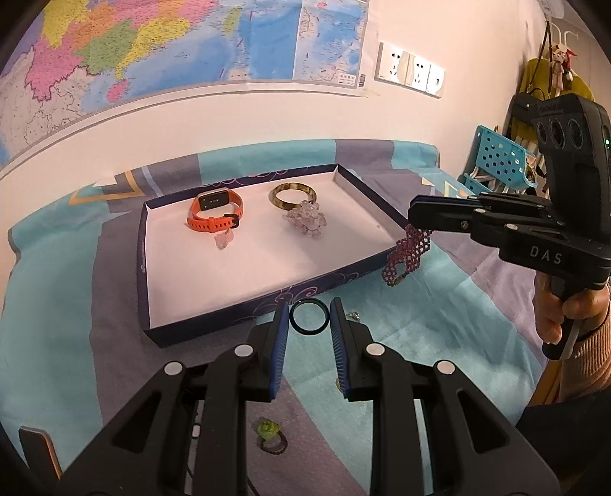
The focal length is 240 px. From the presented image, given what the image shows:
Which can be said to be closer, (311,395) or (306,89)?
(311,395)

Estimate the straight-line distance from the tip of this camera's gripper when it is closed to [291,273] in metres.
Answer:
0.103

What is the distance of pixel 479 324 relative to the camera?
20.2 centimetres

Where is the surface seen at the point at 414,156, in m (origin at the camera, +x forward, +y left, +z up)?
(0.542, -0.283, 0.237)

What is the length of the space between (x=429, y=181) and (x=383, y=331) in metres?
0.393

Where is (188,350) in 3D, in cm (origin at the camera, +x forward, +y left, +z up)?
(16.0, 9.7, -8.5)

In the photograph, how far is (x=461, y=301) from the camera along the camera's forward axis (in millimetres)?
224

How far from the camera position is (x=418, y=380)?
2.55 inches

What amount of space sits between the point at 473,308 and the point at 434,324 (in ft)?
0.219

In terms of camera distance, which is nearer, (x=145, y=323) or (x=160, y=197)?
(x=145, y=323)

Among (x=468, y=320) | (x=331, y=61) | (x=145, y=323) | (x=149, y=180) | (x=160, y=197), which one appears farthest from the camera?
(x=331, y=61)

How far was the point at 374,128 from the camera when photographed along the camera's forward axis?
456 millimetres

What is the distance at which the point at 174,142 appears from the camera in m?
0.294

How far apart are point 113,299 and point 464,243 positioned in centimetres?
46.0

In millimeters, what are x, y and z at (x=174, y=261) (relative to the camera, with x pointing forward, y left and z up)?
(220, 141, -17)

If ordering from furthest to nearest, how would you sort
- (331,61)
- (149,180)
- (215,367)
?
(331,61) → (149,180) → (215,367)

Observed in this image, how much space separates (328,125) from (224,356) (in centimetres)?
43.4

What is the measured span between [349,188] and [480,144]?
2.454ft

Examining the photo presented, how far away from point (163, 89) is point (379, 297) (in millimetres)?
389

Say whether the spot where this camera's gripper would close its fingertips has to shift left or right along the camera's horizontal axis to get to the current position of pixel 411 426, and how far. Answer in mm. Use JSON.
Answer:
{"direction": "right", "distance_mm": 27}

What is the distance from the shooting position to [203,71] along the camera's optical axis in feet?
0.798

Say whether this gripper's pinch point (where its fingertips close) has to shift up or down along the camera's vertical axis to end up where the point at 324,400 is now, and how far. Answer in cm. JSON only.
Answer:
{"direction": "down", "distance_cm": 8.1}

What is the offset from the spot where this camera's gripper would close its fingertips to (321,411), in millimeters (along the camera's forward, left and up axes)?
(11, -10, -86)

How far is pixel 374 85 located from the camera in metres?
0.381

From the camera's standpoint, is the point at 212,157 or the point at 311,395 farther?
the point at 212,157

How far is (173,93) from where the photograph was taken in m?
0.243

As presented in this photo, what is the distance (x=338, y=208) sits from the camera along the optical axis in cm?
32.2
